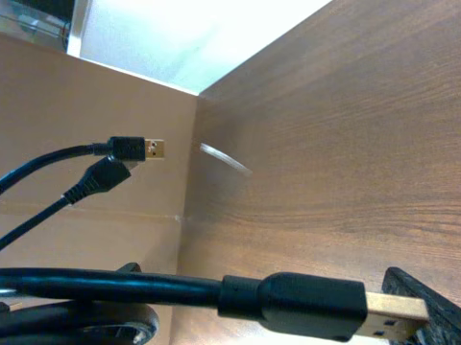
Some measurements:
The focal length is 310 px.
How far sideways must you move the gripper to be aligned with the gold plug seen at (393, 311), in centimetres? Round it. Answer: right: 3cm
